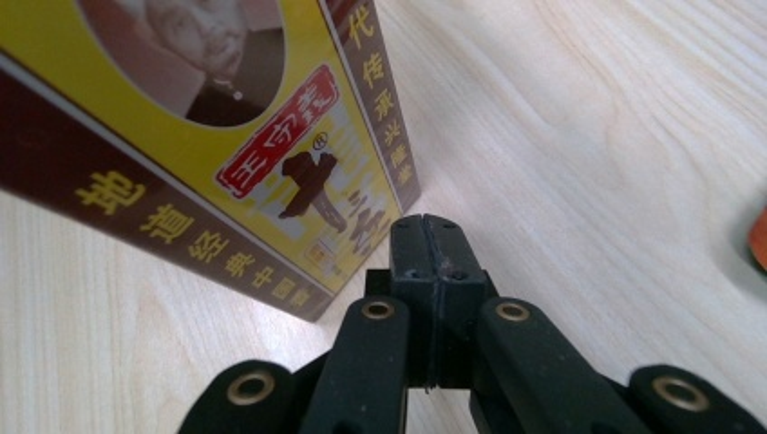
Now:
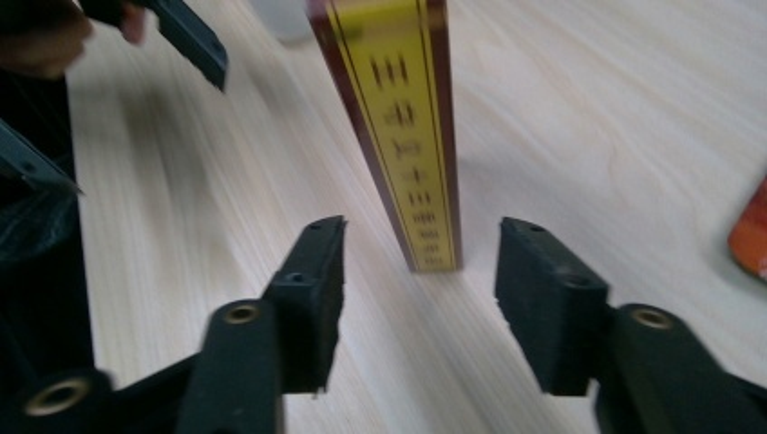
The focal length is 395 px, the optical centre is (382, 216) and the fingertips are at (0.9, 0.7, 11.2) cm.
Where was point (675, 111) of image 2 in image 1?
[696, 62]
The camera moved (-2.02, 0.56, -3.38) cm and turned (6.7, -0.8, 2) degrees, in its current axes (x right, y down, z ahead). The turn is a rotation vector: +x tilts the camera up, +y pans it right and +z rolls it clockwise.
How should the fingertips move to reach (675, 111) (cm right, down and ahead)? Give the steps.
Same point in image 1: (696, 62)
Lens distortion: small, but there's too little parallax to triangulate reliably
Depth by eye ≈ 17.9 cm
Right of the camera ≈ 13.4 cm
Down from the camera ≈ -4.9 cm
Offset = (right, down, depth) - fingertips = (13.4, -4.9, 17.9) - (0.9, 0.7, 11.2) = (12.5, -5.6, 6.7) cm
Would the fingertips close on that exact spot? no
